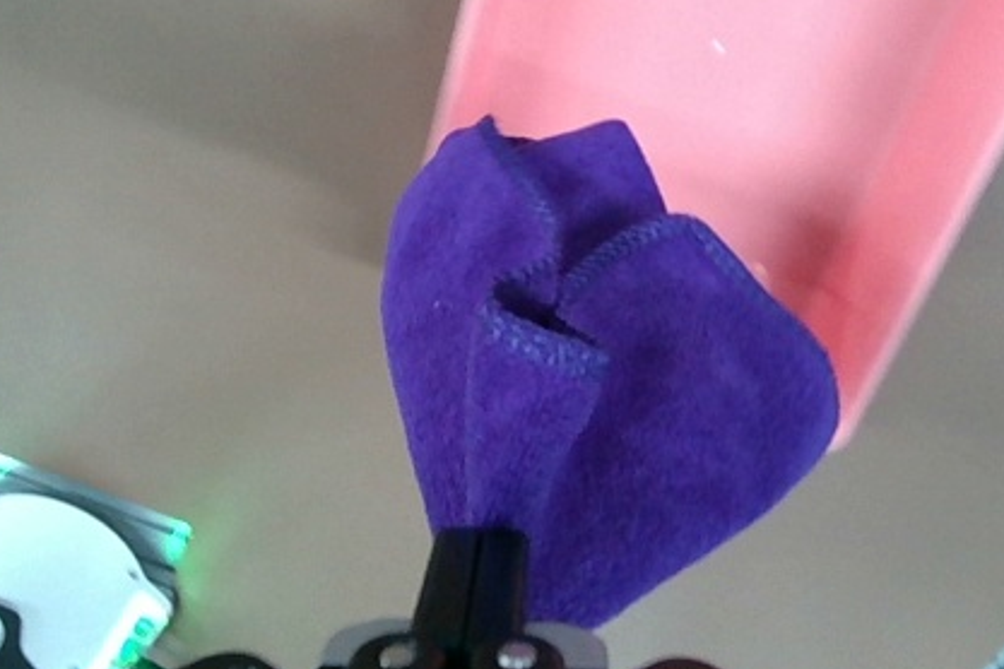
Question: How wide is the cloth at (615, 398), so I know how far to open the claw? Use a full sentence.
Answer: For the cloth at (615, 398), the width is 0.09 m.

Question: What's the range from the camera to the cloth at (615, 398)? Use a full sentence.
Answer: Relative to the camera, the cloth at (615, 398) sits at a depth of 0.18 m.

